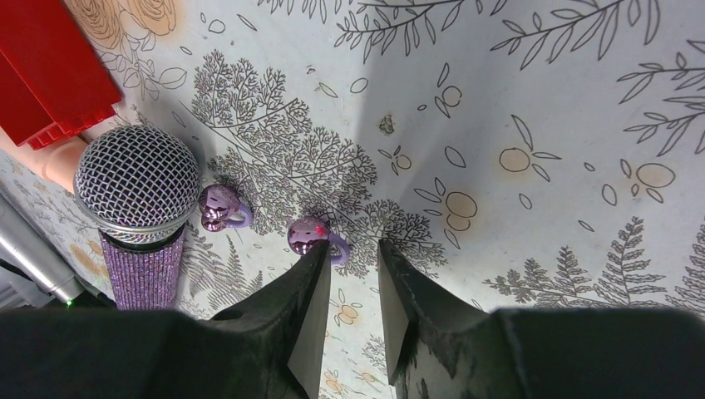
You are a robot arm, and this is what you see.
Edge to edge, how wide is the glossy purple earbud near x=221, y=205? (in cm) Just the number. 1.9
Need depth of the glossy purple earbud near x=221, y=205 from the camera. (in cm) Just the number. 17.1
